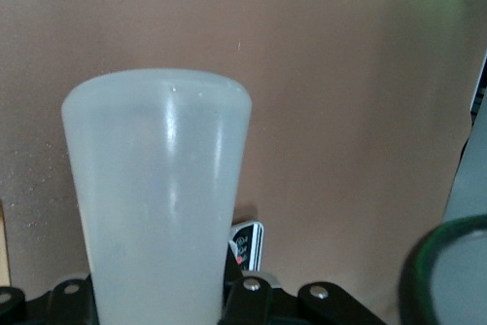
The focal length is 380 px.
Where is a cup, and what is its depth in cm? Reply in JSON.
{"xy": [156, 136], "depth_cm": 11.1}
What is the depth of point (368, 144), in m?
0.593
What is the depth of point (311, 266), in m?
0.621
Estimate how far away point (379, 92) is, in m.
0.565
